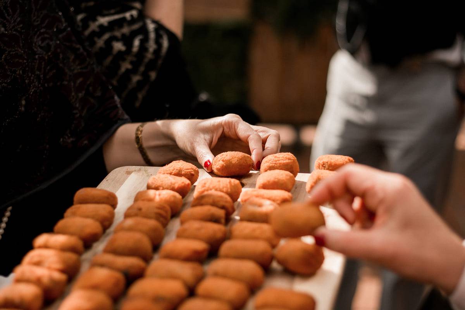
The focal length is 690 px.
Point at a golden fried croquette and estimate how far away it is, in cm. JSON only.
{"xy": [176, 271], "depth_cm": 67.0}
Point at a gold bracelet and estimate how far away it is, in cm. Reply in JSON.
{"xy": [142, 145], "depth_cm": 95.0}
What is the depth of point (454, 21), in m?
1.03
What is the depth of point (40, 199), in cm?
88.8
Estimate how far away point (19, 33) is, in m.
0.86
